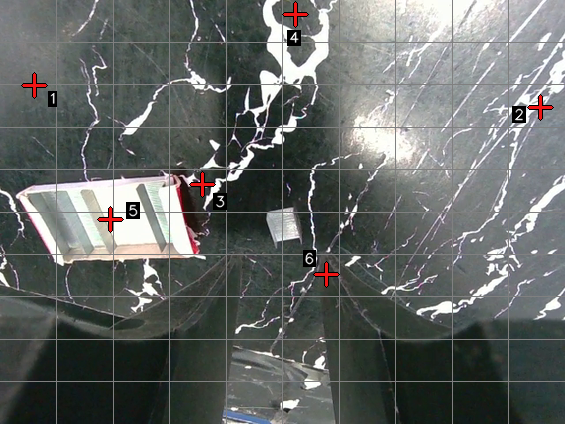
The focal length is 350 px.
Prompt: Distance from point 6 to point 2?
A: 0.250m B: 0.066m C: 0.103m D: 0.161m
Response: C

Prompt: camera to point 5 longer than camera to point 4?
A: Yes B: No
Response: A

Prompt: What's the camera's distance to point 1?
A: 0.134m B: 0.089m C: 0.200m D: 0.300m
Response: A

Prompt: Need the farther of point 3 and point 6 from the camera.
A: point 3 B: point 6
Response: A

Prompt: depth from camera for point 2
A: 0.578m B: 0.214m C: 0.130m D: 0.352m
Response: C

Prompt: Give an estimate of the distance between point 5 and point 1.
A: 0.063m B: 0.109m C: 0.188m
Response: A

